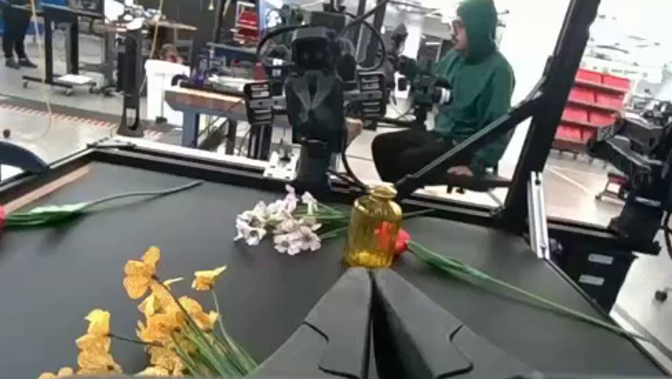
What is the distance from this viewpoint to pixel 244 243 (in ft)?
1.797

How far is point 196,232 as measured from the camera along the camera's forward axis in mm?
553

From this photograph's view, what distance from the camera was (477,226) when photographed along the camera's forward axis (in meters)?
0.758

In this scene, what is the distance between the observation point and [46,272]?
1.356 feet

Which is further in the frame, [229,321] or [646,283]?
[646,283]

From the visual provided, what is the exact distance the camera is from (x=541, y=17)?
4131 mm

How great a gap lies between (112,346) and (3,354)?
0.231 ft

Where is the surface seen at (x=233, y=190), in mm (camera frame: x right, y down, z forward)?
(-165, 3, 719)

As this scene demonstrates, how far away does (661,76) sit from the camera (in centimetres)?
460.9

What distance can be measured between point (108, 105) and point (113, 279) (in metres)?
4.919

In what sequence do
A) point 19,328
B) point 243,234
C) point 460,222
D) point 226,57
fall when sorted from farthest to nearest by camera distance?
1. point 226,57
2. point 460,222
3. point 243,234
4. point 19,328

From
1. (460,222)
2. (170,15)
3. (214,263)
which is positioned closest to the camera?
(214,263)

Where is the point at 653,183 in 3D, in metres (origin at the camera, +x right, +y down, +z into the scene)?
(0.542, -0.009, 0.759)

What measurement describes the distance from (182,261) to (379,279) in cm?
42.7

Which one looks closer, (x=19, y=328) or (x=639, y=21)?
(x=19, y=328)

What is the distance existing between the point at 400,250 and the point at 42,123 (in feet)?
13.828

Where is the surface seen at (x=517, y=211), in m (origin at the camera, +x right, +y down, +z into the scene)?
(0.308, 0.038, 0.757)

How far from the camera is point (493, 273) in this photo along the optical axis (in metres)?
0.592

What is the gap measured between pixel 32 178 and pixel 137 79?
12.597 feet

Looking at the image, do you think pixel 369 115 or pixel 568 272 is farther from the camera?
pixel 568 272

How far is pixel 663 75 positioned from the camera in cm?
460.0

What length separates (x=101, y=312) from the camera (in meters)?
0.312

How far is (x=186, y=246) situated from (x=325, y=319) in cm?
47.3
